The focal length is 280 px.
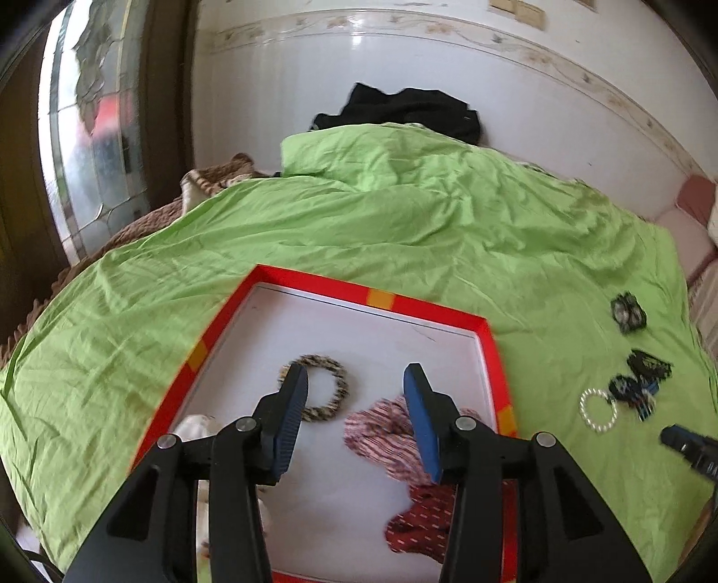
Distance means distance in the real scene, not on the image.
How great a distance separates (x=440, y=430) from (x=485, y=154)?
1.903 feet

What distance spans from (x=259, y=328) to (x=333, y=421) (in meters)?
0.114

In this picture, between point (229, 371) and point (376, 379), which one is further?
point (376, 379)

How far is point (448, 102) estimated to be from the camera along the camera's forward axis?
0.543 metres

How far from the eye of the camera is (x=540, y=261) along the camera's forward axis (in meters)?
0.429

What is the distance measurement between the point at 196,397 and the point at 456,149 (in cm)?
60.0

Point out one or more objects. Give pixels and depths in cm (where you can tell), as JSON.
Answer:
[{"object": "green sheet", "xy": [404, 215], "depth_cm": 43.8}, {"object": "leopard-print ring", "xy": [330, 390]}, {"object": "dark red dotted scrunchie", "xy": [422, 525], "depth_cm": 12.2}, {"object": "white scrunchie", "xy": [193, 424], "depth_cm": 13.6}, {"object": "checked red scrunchie", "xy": [386, 426], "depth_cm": 16.3}, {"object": "stained-glass window", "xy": [85, 135]}]

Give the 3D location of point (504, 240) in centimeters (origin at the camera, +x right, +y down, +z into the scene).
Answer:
(27.7, -11.3, 45.9)

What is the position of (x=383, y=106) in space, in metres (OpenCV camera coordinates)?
(0.060, -0.451, 0.525)

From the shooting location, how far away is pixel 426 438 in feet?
0.260

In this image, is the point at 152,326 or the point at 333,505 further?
the point at 152,326

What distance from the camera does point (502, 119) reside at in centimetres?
57.8

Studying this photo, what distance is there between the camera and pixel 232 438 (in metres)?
0.067

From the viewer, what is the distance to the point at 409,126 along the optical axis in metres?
0.495

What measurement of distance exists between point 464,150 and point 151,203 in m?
0.960

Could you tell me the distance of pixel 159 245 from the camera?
1.122 ft

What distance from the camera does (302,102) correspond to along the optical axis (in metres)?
0.698

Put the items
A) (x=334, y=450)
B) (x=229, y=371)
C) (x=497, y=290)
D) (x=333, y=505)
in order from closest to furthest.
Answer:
1. (x=333, y=505)
2. (x=334, y=450)
3. (x=229, y=371)
4. (x=497, y=290)
